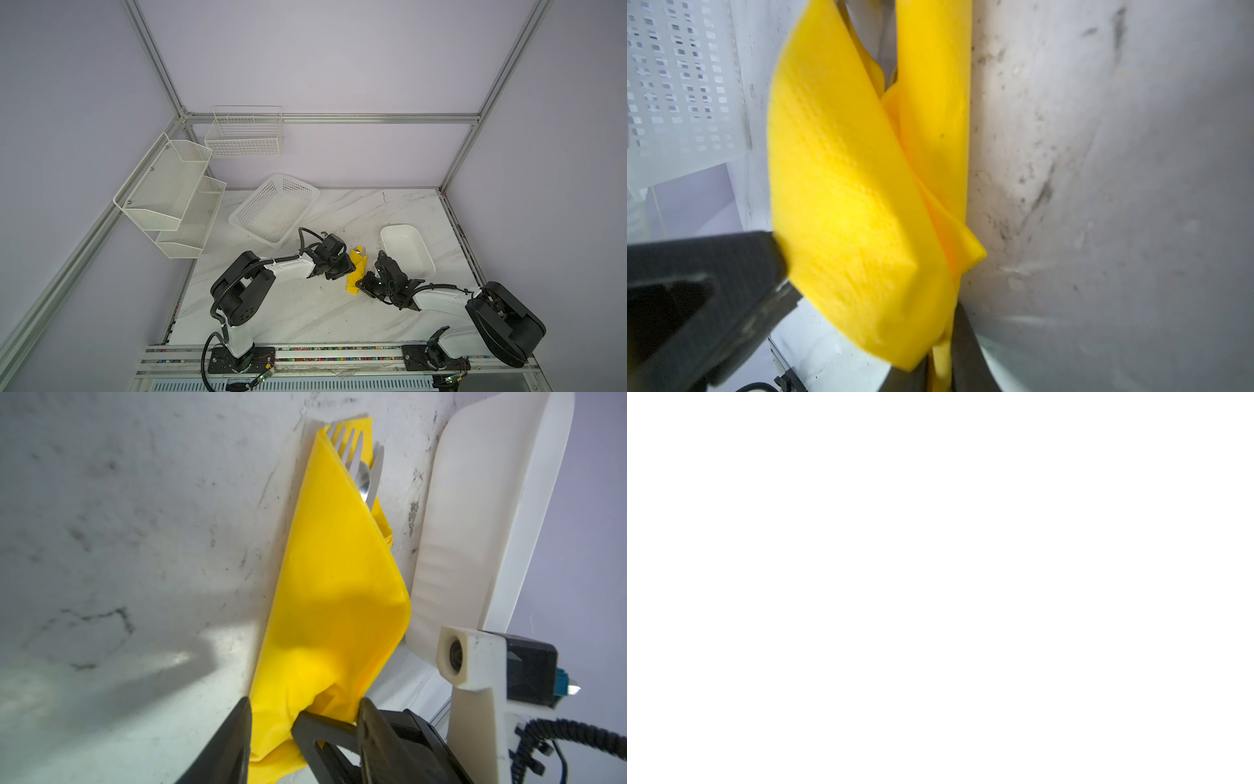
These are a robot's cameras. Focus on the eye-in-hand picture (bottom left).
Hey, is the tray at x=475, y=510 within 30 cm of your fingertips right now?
Yes.
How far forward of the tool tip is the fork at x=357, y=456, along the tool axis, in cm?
Approximately 7 cm.
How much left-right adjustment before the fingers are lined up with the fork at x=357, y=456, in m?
0.03 m right.
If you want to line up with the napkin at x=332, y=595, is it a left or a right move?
Right.
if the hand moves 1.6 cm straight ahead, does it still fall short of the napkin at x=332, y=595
Yes.
